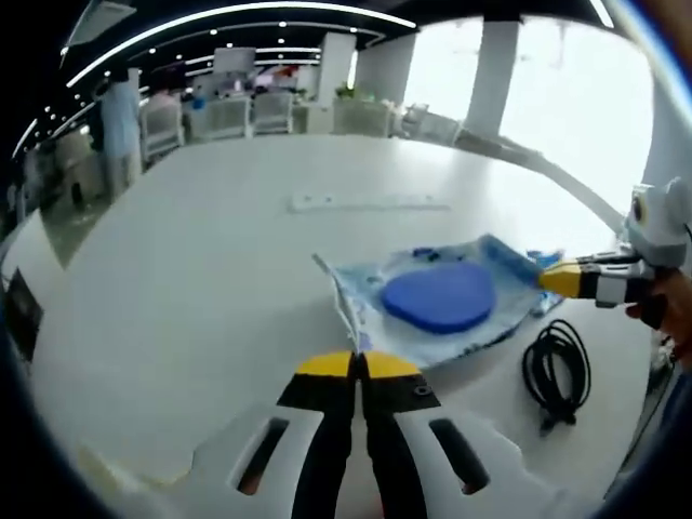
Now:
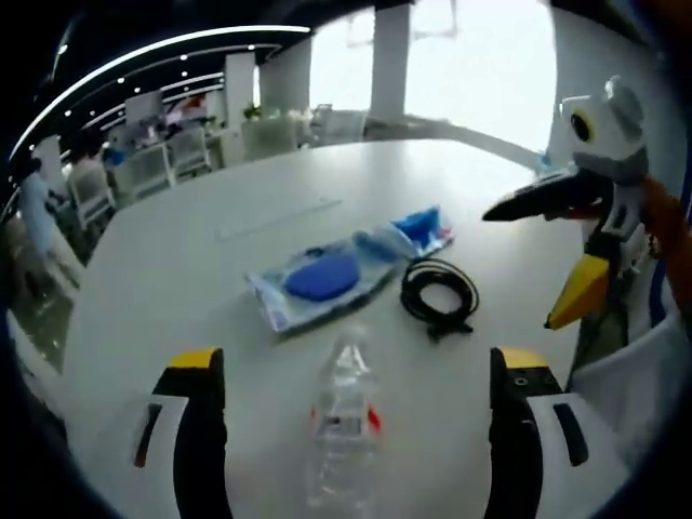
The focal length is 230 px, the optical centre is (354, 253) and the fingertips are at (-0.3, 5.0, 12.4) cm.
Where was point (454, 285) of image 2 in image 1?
[571, 364]
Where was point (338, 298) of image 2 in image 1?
[470, 334]
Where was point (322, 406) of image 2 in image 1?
out of view
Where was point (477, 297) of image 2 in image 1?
[588, 389]
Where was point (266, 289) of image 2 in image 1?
[351, 297]
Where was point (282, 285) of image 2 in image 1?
[377, 296]
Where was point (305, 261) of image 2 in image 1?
[410, 264]
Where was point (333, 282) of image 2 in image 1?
[459, 306]
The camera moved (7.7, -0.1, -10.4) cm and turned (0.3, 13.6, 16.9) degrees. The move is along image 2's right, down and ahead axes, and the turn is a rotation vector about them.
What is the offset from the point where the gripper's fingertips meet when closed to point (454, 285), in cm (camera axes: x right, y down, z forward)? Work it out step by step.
Same point in image 1: (571, 364)
Lens distortion: too large to triangulate
Depth by eye ≈ 31.2 cm
Right of the camera ≈ 14.6 cm
Down from the camera ≈ 4.7 cm
Offset = (right, down, depth) − fingertips = (14.6, 4.7, 31.2) − (-0.3, 5.0, 12.4) = (14.9, -0.3, 18.8) cm
Is that point where the fingertips would close? no
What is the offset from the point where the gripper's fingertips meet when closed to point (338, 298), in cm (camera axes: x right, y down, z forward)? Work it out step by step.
Same point in image 1: (470, 334)
Lens distortion: too large to triangulate
Depth by eye ≈ 28.1 cm
Right of the camera = (x − centre x) × depth / focal length = (338 − 354) × 28.1 / 230 = -2.0 cm
Down from the camera = (y − centre y) × depth / focal length = (298 − 253) × 28.1 / 230 = 5.5 cm
Offset = (right, down, depth) − fingertips = (-2.0, 5.5, 28.1) − (-0.3, 5.0, 12.4) = (-1.7, 0.5, 15.7) cm
Is that point where the fingertips would close? no
